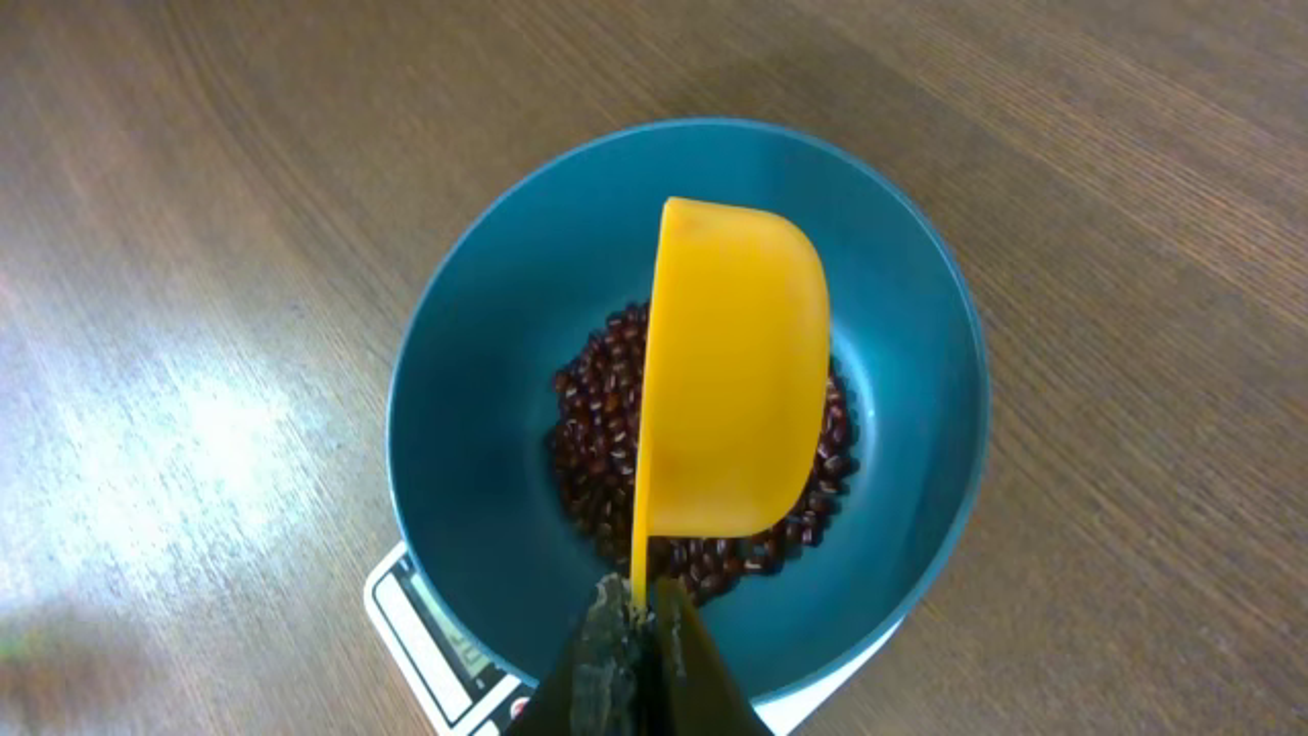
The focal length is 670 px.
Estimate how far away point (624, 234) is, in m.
0.242
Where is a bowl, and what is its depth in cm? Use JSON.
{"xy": [546, 264], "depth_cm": 23.9}
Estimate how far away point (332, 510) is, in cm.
31.6
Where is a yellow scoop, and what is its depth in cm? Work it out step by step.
Pixel: (738, 348)
Edge pixels: (719, 536), (752, 208)
Size in pixels = √((752 - 719)² + (536 - 208)²) = 330 px
True size ≈ 5.5 cm
Distance from the camera = focal length · true size / size in pixels = 670 · 5.5 / 330 = 11.2 cm
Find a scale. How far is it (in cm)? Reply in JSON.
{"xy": [471, 694], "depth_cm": 25.5}
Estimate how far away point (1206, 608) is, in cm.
21.8
